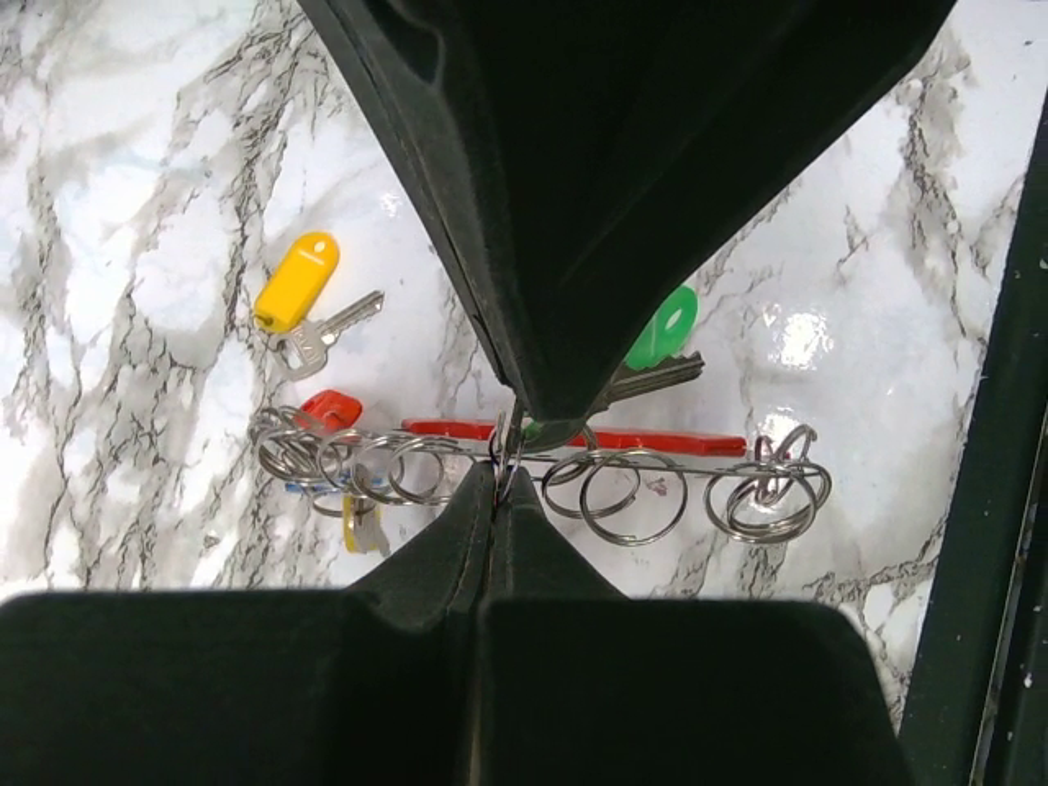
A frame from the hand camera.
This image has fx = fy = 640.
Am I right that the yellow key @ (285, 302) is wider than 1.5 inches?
no

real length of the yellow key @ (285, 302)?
Roughly 1.9 inches.

